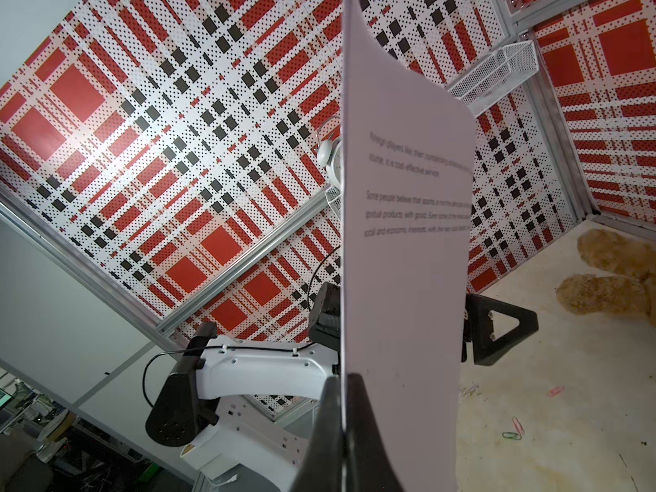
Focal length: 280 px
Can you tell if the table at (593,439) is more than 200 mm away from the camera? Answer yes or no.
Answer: Yes.
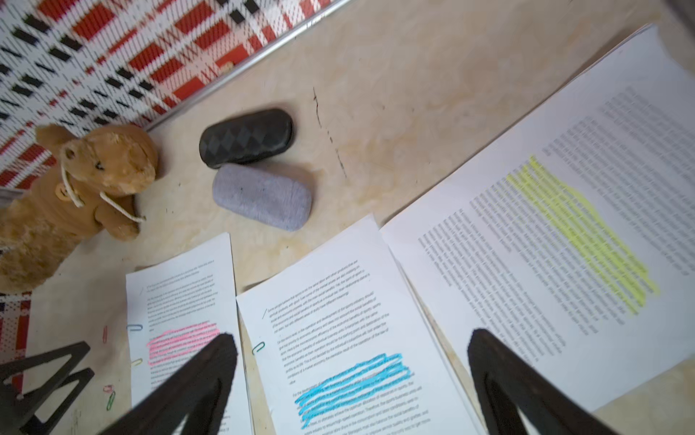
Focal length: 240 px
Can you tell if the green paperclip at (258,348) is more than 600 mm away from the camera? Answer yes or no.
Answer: No.
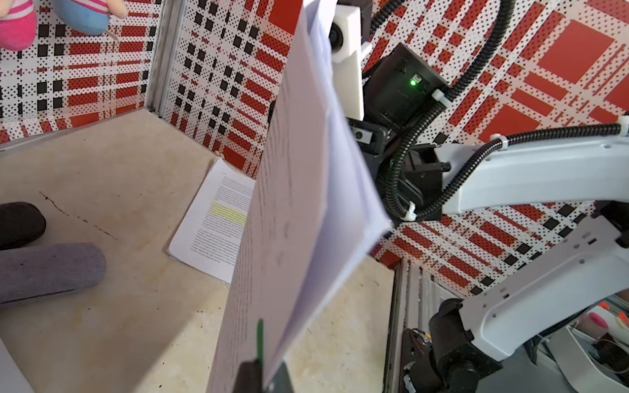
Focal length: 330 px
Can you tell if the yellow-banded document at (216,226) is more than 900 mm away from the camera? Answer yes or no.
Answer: No.
